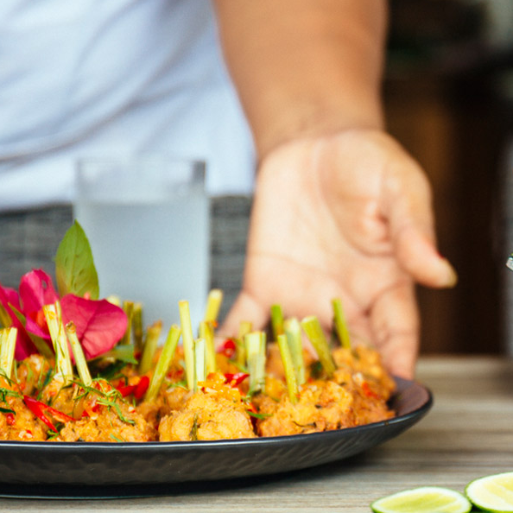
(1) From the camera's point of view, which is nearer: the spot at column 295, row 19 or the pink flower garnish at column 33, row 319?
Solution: Looks like the pink flower garnish at column 33, row 319.
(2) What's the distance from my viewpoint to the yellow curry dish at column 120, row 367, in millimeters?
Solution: 789 millimeters, roughly.
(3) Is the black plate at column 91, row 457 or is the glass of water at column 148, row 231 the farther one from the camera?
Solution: the glass of water
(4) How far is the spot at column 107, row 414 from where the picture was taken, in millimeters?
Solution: That's 712 millimeters.
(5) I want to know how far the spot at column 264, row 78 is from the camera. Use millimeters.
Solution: Depth: 1164 millimeters.
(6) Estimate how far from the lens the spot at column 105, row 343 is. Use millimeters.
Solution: It's about 756 millimeters away.
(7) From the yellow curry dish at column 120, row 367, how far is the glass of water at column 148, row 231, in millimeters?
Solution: About 246 millimeters apart.
